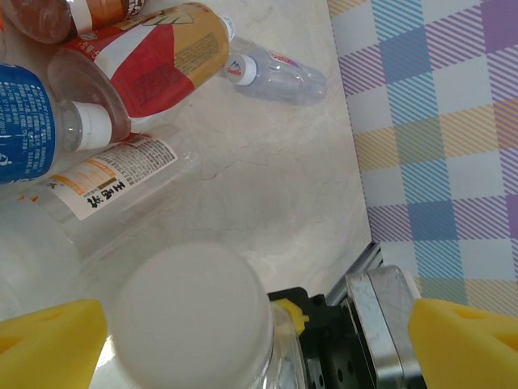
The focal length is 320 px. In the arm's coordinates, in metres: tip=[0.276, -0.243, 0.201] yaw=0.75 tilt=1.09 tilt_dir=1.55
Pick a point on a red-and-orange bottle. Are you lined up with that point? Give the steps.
Red-and-orange bottle: at (154, 57)
Where the gripper would land if lowered vertically: (51, 295)
Offset right in the picture ≈ 0.031 m
Offset up in the picture ≈ 0.155 m
Picture right, in the arm's axes = (cos(yaw), sin(yaw)) = (cos(0.75), sin(0.75)) = (0.732, 0.682)
Picture up, in the arm's axes = (-sin(yaw), cos(yaw)) = (-0.682, 0.732)
Move = offset right × picture right + offset up × picture up = 0.031 × (0.732, 0.682) + 0.155 × (-0.682, 0.732) = (-0.083, 0.135) m
New position = tip + move = (0.276, -0.243) + (-0.083, 0.135) = (0.193, -0.108) m
Length of the move = √((-0.083)² + 0.135²) = 0.158 m
Lined up (within 0.02 m)? 0.158 ≥ 0.02, so no
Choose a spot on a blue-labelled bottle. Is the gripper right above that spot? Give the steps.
Blue-labelled bottle: at (28, 121)
Where the gripper would land if lowered vertically: (51, 295)
Offset right in the picture ≈ -0.033 m
Offset up in the picture ≈ 0.085 m
Picture right, in the arm's axes = (cos(yaw), sin(yaw)) = (cos(0.75), sin(0.75)) = (0.732, 0.682)
Picture up, in the arm's axes = (-sin(yaw), cos(yaw)) = (-0.682, 0.732)
Move = offset right × picture right + offset up × picture up = -0.033 × (0.732, 0.682) + 0.085 × (-0.682, 0.732) = (-0.082, 0.040) m
New position = tip + move = (0.276, -0.243) + (-0.082, 0.040) = (0.194, -0.203) m
Length of the move = √((-0.082)² + 0.040²) = 0.091 m
Lined up (within 0.02 m)? 0.091 ≥ 0.02, so no
